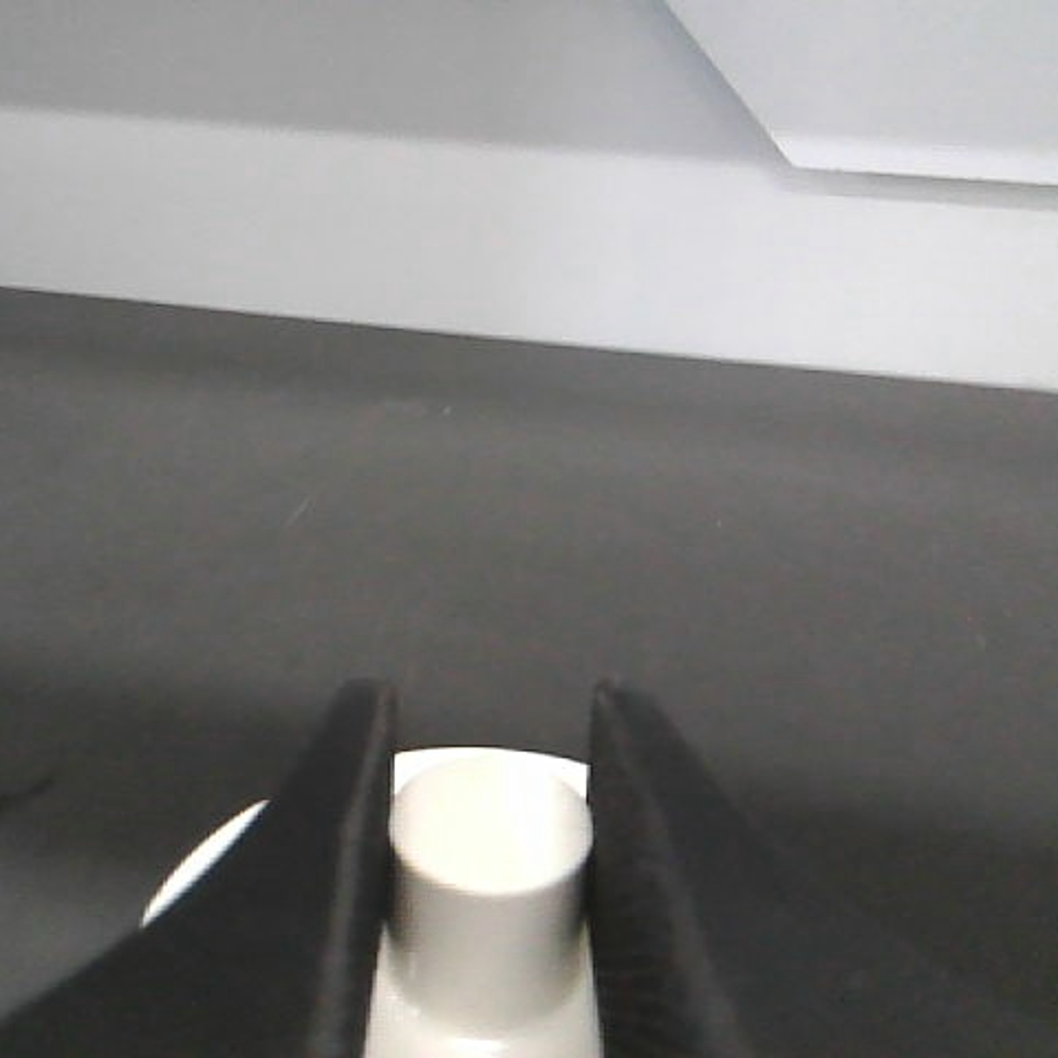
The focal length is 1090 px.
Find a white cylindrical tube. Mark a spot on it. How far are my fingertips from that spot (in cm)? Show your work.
Where the fingertips would meet: at (499, 767), depth ≈ 12.0 cm
White cylindrical tube: at (488, 832), depth ≈ 11.2 cm
Ahead = object depth − fingertip depth = 11.2 − 12.0 = -0.8 cm
Right of the fingertips ≈ -0.1 cm
Down from the fingertips ≈ 0.4 cm
Distance = √(ahead² + right² + down²) = √((-0.8)² + (-0.1)² + 0.4²) = 0.9 cm
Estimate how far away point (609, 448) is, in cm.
58.2
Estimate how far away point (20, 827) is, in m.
0.306
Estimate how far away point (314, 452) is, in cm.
55.7
